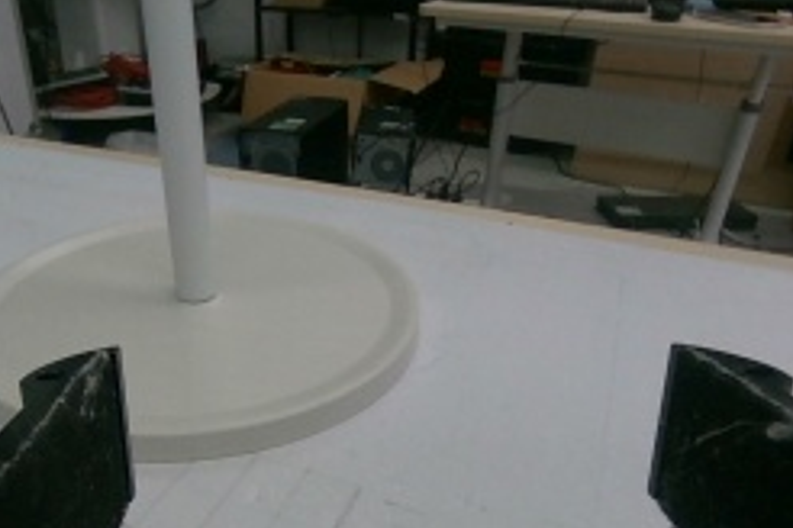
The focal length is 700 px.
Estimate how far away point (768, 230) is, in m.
2.205
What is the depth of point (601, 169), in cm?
258.8
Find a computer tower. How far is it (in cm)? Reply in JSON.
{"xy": [381, 143], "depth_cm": 179.9}
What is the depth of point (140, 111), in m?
2.869
